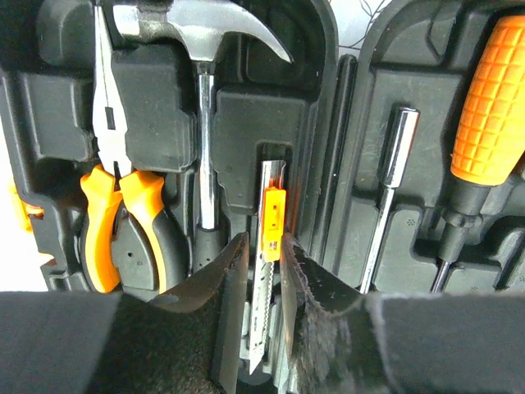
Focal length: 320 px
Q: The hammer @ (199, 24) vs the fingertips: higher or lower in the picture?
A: In the picture, the hammer @ (199, 24) appears higher than the fingertips.
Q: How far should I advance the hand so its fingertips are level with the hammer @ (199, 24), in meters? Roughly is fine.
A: 0.05 m or so.
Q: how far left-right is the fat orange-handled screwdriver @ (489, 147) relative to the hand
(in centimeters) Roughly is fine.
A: 9 cm to the right to line up with the fat orange-handled screwdriver @ (489, 147).
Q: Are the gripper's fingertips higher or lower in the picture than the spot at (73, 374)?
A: In the picture, the gripper's fingertips appear higher than the spot at (73, 374).
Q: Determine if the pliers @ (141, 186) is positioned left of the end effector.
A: Yes
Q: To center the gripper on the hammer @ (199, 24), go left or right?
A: Looks like left.
